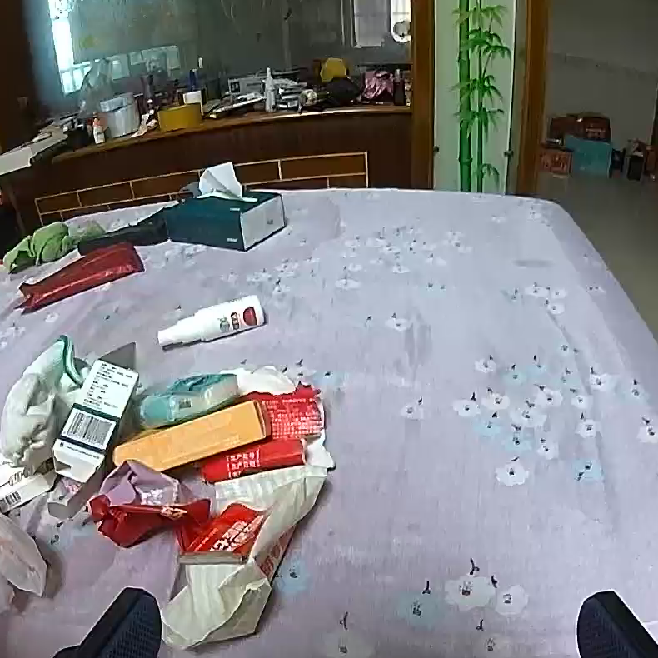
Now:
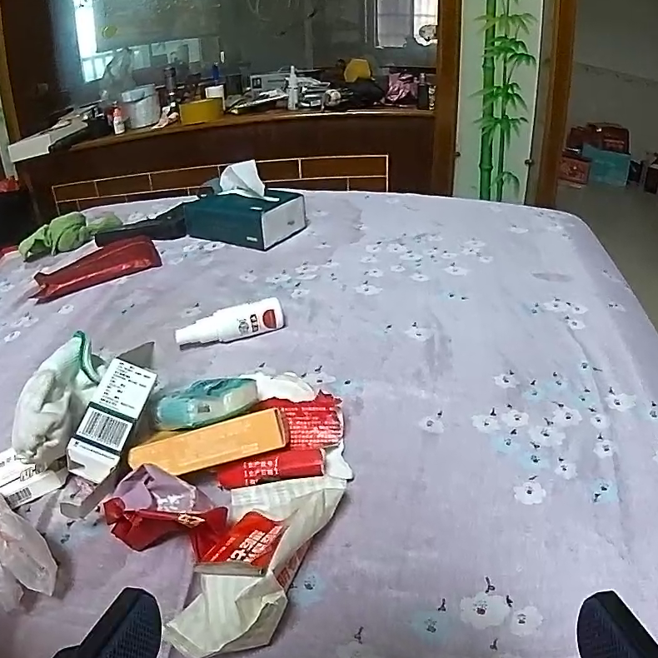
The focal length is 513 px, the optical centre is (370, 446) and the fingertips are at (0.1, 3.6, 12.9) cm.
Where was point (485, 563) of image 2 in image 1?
[470, 547]
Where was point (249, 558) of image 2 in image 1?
[232, 547]
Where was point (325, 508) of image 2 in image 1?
[306, 496]
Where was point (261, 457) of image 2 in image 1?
[243, 449]
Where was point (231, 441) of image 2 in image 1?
[212, 435]
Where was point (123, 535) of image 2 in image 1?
[110, 532]
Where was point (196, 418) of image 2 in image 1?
[177, 414]
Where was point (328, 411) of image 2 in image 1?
[308, 402]
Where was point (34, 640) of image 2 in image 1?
[28, 640]
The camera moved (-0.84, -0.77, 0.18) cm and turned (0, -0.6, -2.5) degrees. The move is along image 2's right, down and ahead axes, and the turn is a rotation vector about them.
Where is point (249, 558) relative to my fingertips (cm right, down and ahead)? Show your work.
In image 1: (232, 547)
Lens distortion: small
With the camera's turn undone = (232, 547) rotated by (0, 0.6, 2.5) degrees = (233, 541)
Shift in y = 541 − 558 = -17 px
Pixels from centre = 541 − 446 = 95 px
Depth = (focal length × move down − pixels from centre × move ahead) ÷ shift = (513 × (-0.77) − 95 × 0.18) ÷ (-17) = (-395.01 − 17.1) ÷ (-17) = -412.11 ÷ (-17) = 24.2 cm
Right of the camera ≈ -5.9 cm
Down from the camera ≈ 5.5 cm
From the fingertips = (right, down, depth) − fingertips = (-5.9, 5.5, 24.2) − (0.1, 3.6, 12.9) = (-6.0, 1.9, 11.3) cm
Would closing now pinch that exact spot? no
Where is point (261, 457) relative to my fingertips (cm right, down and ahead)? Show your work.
In image 1: (243, 449)
Lens distortion: small
With the camera's turn undone = (243, 449) rotated by (0, 0.6, 2.5) degrees = (249, 444)
Shift in y = 444 − 457 = -13 px
Pixels from centre = 444 − 446 = -2 px
Depth = (focal length × move down − pixels from centre × move ahead) ÷ shift = (513 × (-0.77) − (-2) × 0.18) ÷ (-13) = (-395.01 − (-0.36)) ÷ (-13) = -394.65 ÷ (-13) = 30.4 cm
Right of the camera = (x − centre x) × depth ÷ focal length = (261 − 370) × 30.4 ÷ 513 = -6.5 cm
Down from the camera = (y − centre y) × depth ÷ focal length = (457 − 446) × 30.4 ÷ 513 = 0.7 cm
From the fingertips = (right, down, depth) − fingertips = (-6.5, 0.7, 30.4) − (0.1, 3.6, 12.9) = (-6.6, -2.9, 17.5) cm
Would closing now pinch that exact spot? no
